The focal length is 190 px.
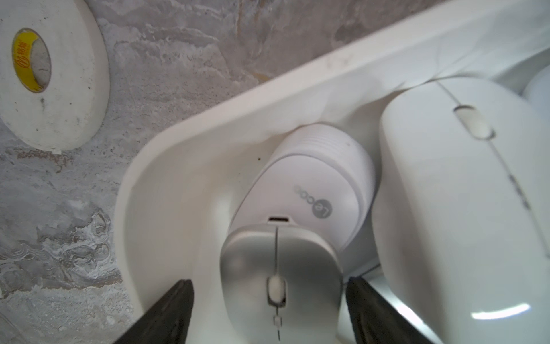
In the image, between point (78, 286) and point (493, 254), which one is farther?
point (78, 286)

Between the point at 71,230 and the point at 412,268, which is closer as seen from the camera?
the point at 412,268

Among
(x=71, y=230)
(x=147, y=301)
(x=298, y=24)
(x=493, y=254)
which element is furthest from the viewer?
(x=71, y=230)

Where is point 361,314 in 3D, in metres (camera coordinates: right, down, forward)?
(0.039, 0.054, 0.081)

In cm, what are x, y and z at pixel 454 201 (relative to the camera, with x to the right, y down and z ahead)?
(6.5, 0.8, 6.8)

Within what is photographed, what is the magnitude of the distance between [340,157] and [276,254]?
0.166 feet

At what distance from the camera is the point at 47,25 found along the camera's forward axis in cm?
13.3

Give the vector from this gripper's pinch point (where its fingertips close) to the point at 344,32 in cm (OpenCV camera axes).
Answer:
(3.9, -12.1, 0.6)

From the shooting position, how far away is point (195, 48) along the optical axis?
0.399ft

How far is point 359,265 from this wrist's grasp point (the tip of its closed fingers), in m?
0.06

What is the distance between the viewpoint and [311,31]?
0.10 metres

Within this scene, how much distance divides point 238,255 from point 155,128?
110 mm

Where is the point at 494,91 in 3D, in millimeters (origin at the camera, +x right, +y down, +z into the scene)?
(93, -33, 79)

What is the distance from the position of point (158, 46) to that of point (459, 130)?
0.551 ft

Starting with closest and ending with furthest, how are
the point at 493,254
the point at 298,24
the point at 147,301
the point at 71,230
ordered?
the point at 493,254
the point at 147,301
the point at 298,24
the point at 71,230

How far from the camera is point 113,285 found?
18.2 centimetres

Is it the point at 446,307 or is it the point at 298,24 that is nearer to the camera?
the point at 446,307

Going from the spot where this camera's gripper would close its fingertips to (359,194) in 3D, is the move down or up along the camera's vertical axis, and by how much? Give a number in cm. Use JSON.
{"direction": "up", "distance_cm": 4.2}

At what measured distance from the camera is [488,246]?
0.06m

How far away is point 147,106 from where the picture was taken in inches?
5.41

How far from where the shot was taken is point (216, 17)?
0.12 m

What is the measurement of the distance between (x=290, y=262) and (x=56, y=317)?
0.995 feet

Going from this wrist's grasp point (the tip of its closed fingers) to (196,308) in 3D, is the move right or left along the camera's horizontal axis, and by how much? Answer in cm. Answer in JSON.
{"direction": "left", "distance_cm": 4.1}

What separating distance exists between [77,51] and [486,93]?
0.757 feet

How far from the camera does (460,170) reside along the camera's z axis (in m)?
0.07

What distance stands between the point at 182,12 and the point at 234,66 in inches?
1.79

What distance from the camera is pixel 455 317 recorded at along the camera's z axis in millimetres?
64
